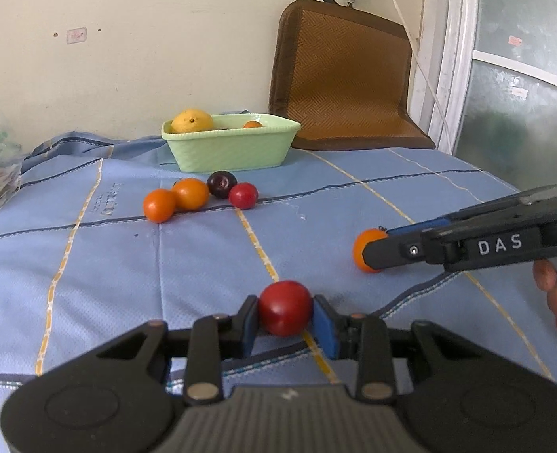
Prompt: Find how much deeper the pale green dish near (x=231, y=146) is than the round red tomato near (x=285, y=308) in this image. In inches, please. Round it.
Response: 7 in.

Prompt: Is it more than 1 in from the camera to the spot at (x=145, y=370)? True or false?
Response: True.

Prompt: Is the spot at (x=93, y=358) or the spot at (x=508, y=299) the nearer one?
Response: The spot at (x=93, y=358).

